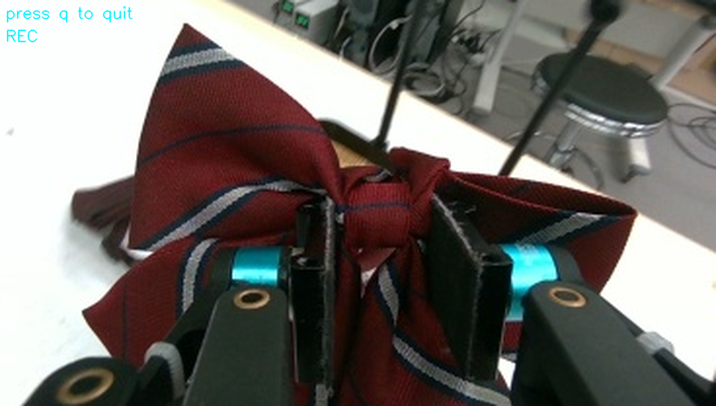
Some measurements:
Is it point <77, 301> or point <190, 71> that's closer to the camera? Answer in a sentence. Of the two, point <77, 301> and point <190, 71>, the one nearest the camera is point <190, 71>.
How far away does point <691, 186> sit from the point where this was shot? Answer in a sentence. The estimated depth of point <691, 186> from the camera is 1584 millimeters.
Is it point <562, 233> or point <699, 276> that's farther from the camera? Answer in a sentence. Between point <562, 233> and point <699, 276>, the object deeper in the scene is point <699, 276>.
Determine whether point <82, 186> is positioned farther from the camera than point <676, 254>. no
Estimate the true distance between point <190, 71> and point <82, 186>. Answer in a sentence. Measured point to point, point <190, 71> and point <82, 186> are 234 millimeters apart.
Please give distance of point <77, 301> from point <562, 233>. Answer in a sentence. As the crow flies, point <77, 301> to point <562, 233> is 246 millimeters.
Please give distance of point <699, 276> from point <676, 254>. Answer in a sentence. distance from point <699, 276> to point <676, 254> is roughly 23 millimeters
